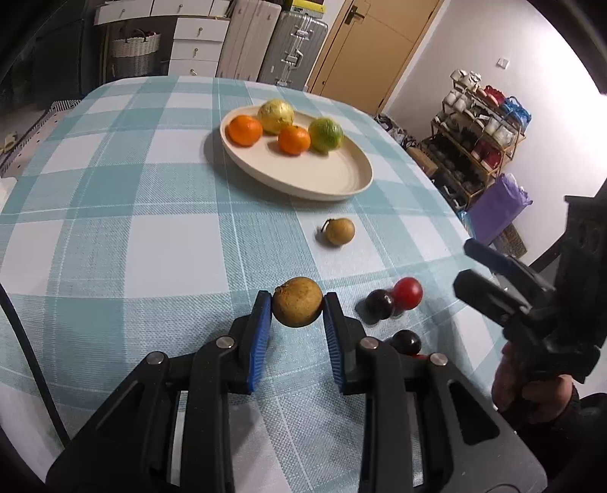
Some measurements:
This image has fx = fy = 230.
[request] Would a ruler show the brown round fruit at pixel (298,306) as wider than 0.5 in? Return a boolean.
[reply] True
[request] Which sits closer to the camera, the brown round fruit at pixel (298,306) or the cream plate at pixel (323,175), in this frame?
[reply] The brown round fruit
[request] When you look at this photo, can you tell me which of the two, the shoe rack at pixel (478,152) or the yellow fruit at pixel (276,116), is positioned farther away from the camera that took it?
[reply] The shoe rack
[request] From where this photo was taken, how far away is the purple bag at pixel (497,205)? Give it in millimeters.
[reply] About 1058 mm
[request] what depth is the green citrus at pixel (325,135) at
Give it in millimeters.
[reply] About 282 mm
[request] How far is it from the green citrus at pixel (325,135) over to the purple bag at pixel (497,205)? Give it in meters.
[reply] About 1.45 m
